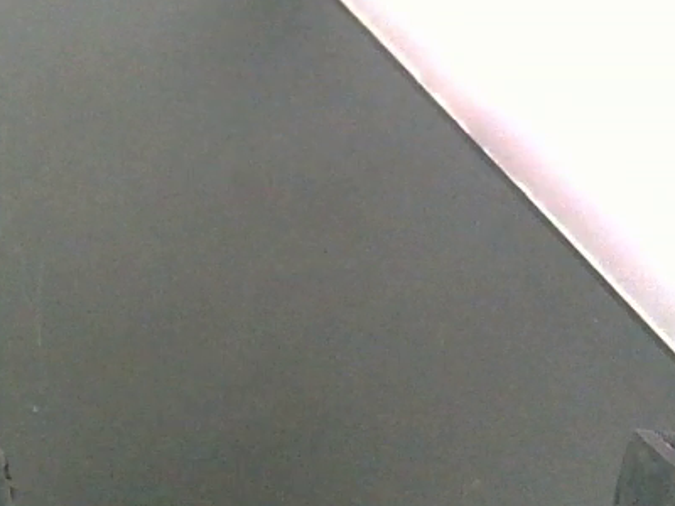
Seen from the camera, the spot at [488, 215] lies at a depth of 318 millimeters.
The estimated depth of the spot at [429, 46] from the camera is 436 millimeters.
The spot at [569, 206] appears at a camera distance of 373 millimeters.
